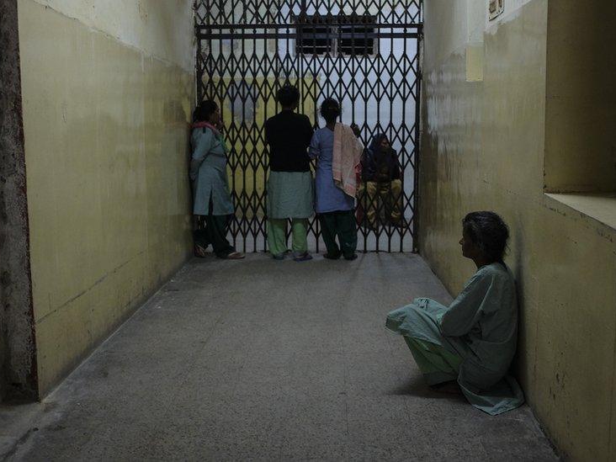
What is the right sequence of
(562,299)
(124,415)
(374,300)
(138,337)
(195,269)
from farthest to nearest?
1. (195,269)
2. (374,300)
3. (138,337)
4. (124,415)
5. (562,299)

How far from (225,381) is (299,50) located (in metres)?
4.79

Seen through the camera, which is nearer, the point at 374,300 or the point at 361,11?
the point at 374,300

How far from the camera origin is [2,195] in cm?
338

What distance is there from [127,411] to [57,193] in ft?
3.68

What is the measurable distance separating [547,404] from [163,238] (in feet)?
12.8

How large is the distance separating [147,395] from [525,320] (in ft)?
6.01

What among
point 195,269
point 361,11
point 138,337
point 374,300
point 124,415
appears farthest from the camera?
point 361,11

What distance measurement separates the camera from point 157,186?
6153mm

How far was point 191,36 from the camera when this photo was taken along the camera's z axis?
7633mm

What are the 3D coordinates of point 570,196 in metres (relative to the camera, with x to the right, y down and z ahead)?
(1.08, -0.14, 3.20)

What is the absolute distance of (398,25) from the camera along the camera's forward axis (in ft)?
25.6

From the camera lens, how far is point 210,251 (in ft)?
26.6

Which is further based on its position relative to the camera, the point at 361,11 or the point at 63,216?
the point at 361,11

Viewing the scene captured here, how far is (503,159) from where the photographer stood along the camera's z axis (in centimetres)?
409

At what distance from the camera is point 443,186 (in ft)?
21.2

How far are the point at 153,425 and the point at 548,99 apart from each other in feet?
7.20

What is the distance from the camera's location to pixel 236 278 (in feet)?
21.8

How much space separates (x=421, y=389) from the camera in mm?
3881

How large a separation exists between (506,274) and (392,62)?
4641 mm

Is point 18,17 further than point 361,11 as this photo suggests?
No

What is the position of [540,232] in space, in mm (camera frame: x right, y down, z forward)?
(990, 7, 3319)

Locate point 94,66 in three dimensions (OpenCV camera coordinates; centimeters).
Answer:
(-121, -93, 442)
